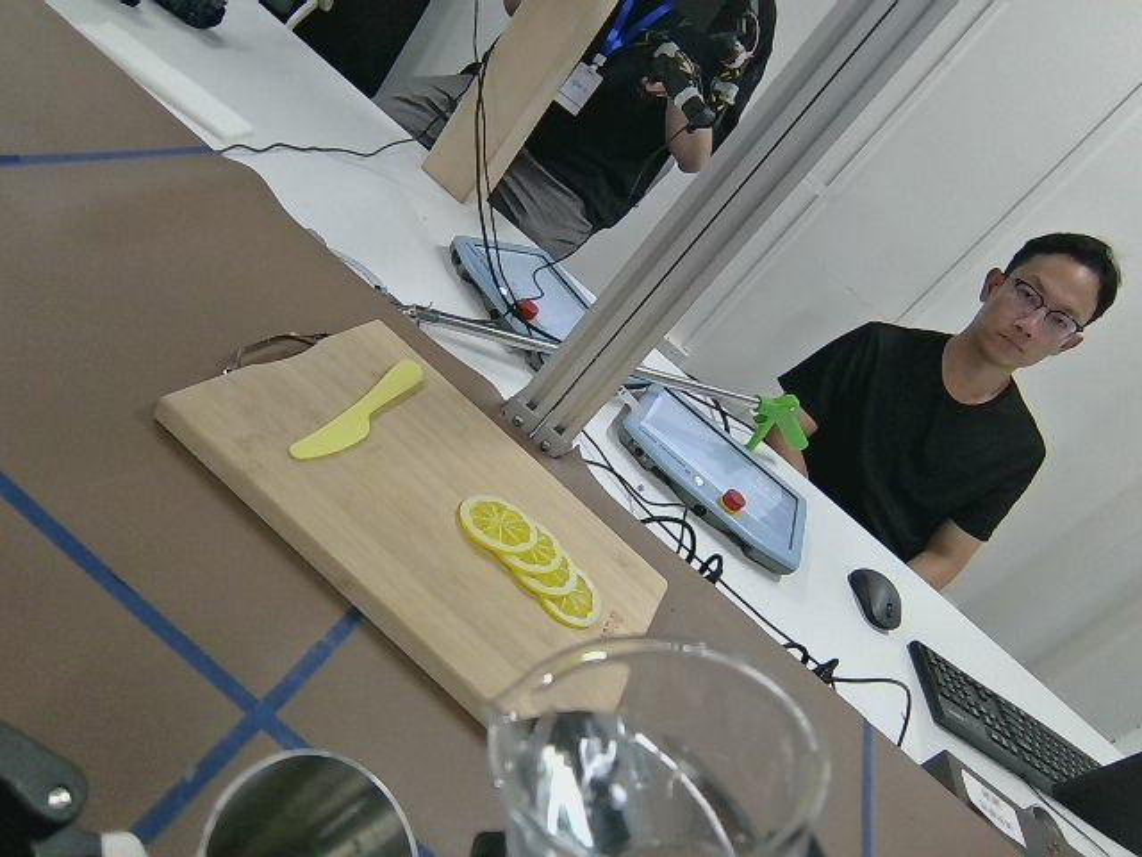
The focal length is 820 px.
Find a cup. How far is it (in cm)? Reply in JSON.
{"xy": [636, 745], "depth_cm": 13.2}
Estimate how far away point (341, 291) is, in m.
0.723
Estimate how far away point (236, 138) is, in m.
1.029
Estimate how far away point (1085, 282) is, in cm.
142.7
